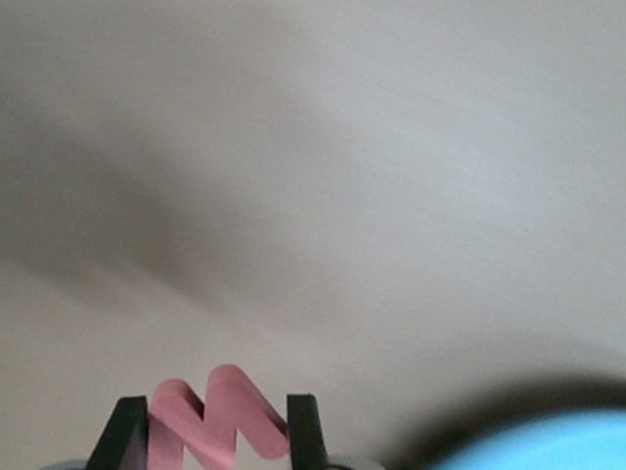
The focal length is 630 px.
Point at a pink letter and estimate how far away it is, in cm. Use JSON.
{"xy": [218, 419], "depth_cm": 13.8}
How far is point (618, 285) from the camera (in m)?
0.237
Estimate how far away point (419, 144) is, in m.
0.226
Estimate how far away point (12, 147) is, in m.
0.226
